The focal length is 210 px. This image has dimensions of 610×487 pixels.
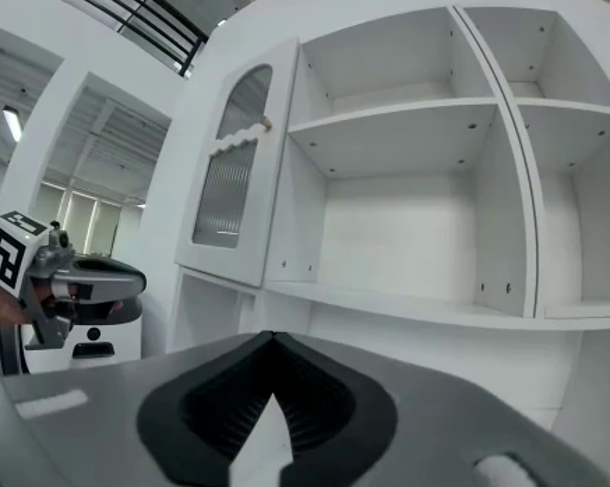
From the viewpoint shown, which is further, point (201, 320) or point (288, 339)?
point (201, 320)

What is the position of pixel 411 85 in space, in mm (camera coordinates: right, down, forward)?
(337, -469, 523)

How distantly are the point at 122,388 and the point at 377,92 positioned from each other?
31.26 inches

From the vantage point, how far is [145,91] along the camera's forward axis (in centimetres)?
106.4

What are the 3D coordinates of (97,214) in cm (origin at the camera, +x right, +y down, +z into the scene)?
(-478.1, -63.1, 348.4)

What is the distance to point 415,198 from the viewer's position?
49.1 centimetres

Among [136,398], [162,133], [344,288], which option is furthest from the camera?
[162,133]

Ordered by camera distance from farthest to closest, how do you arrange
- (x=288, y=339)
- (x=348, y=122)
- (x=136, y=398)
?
(x=348, y=122) → (x=288, y=339) → (x=136, y=398)

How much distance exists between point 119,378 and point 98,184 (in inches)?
196.49

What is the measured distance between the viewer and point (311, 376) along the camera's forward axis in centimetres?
7.9

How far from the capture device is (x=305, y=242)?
0.499 metres

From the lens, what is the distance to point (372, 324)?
0.505m

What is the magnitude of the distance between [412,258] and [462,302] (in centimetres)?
14.8

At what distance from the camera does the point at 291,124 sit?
0.417 metres

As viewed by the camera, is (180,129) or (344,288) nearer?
(344,288)

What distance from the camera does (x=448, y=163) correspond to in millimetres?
424

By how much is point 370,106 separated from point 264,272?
586 millimetres

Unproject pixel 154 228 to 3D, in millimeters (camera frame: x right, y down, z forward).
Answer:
(-898, -85, 1069)

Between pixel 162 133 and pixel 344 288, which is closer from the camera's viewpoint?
pixel 344 288

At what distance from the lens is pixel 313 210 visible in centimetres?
52.5

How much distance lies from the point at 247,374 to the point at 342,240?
1.632 feet

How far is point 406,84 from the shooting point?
0.526 metres

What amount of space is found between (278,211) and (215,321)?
0.425 meters
